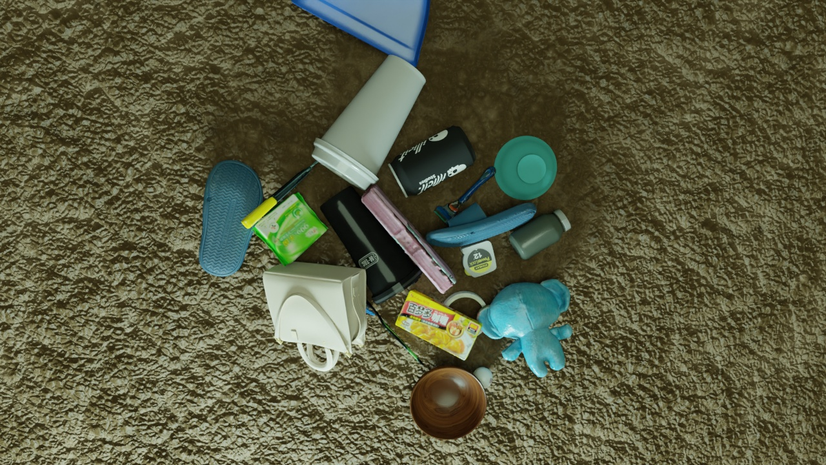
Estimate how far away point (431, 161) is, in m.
1.04
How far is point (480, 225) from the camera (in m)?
1.07
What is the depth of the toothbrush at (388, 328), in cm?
115.7
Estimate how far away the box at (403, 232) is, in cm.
109.2
